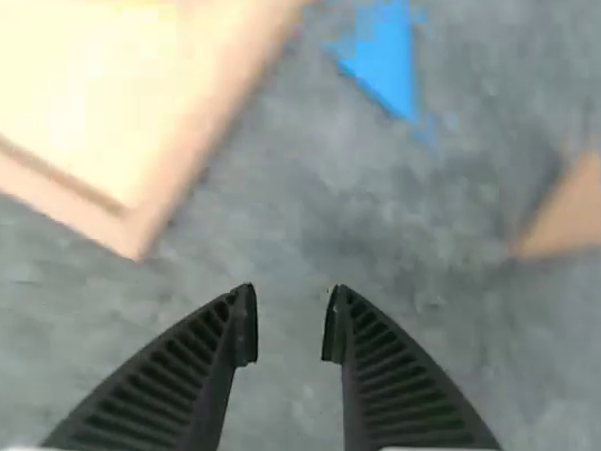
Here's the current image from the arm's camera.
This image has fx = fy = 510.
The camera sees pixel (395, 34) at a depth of 17.4 cm.
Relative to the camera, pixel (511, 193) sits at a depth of 18.8 cm.
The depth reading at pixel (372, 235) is 18.0 cm.
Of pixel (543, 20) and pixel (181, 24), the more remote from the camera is pixel (543, 20).
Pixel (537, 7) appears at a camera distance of 18.3 cm.
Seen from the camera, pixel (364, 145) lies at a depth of 17.7 cm.
